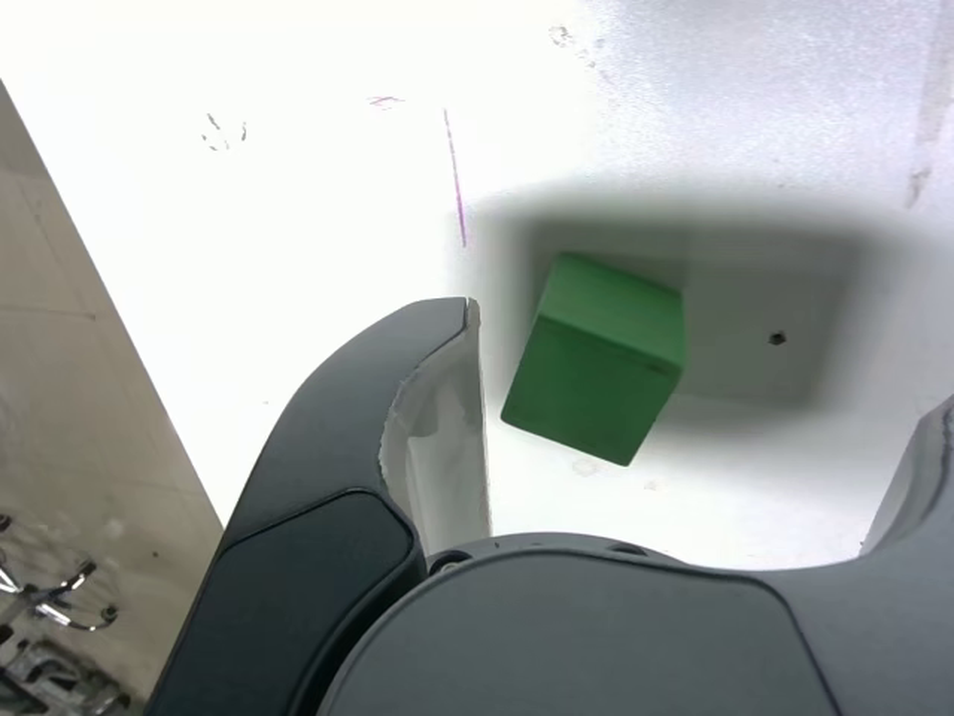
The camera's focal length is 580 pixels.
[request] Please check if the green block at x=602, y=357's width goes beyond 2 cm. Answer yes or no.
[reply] Yes
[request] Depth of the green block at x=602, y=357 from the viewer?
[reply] 15.1 cm
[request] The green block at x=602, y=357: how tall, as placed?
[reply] 4.1 cm
